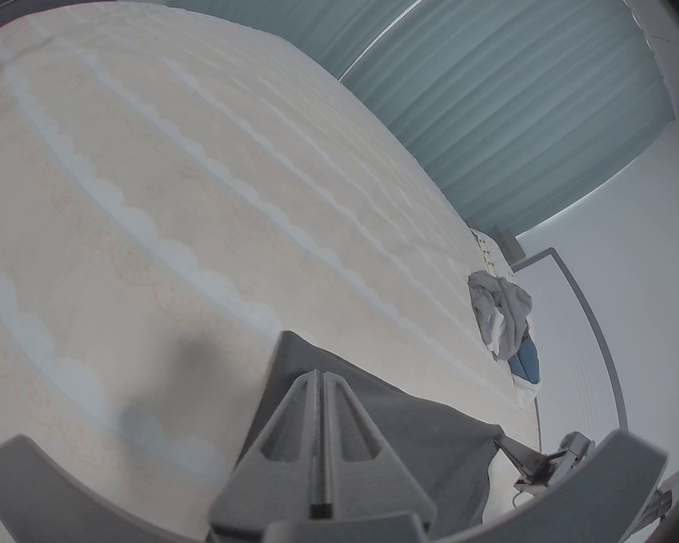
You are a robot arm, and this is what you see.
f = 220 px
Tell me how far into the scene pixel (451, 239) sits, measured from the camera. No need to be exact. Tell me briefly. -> Pixel (451, 239) is at a depth of 24 inches.
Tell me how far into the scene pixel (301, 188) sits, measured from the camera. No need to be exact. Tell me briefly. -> Pixel (301, 188) is at a depth of 8 inches.
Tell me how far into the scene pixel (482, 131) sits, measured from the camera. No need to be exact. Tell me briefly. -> Pixel (482, 131) is at a depth of 42 inches.
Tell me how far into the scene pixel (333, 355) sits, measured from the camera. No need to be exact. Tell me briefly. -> Pixel (333, 355) is at a depth of 5 inches.
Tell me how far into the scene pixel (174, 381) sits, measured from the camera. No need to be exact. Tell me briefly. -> Pixel (174, 381) is at a depth of 3 inches.
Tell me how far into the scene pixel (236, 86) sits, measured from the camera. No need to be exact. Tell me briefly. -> Pixel (236, 86) is at a depth of 8 inches.
